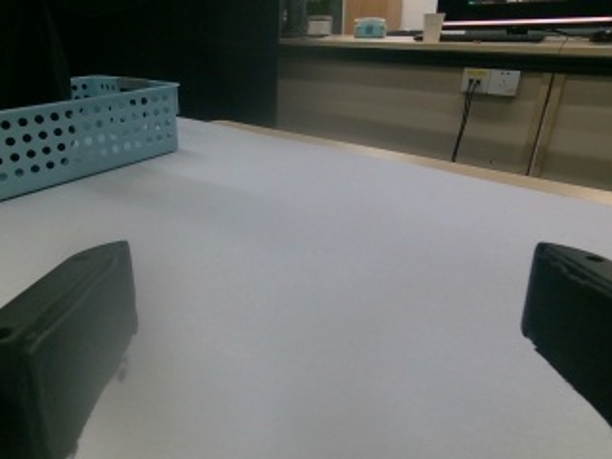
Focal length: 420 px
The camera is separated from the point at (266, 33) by 133.9 centimetres.
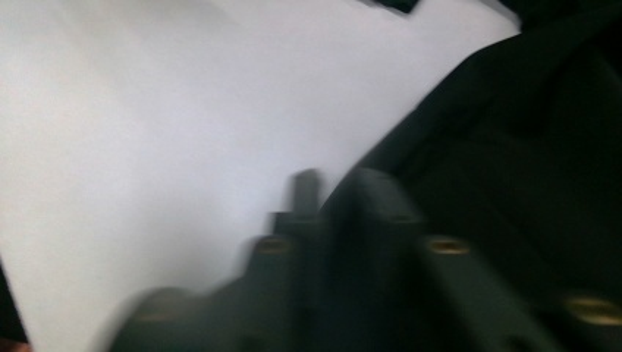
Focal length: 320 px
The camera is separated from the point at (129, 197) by 12.0 centimetres.
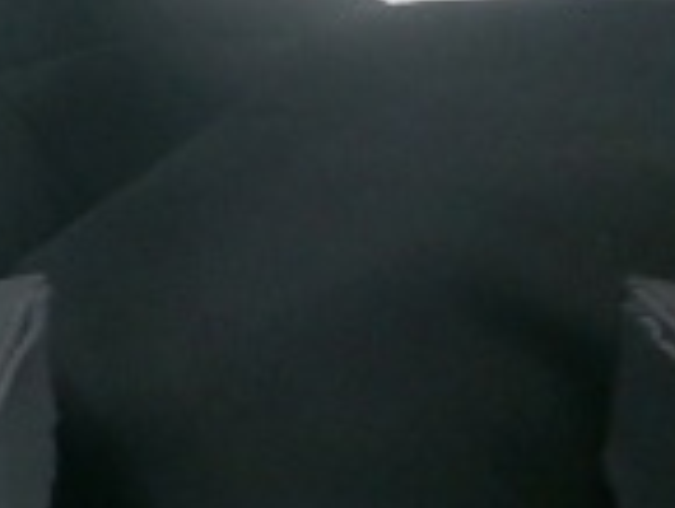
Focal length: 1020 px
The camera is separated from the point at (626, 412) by 10.5 centimetres.
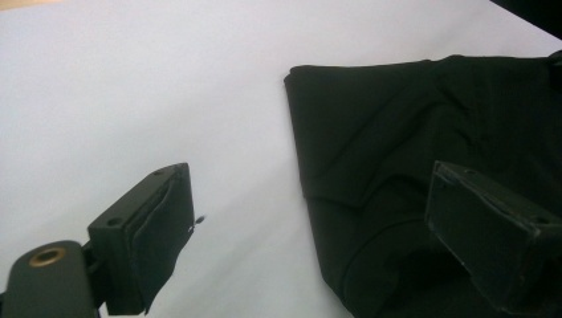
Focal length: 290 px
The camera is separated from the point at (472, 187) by 7.6 centimetres.
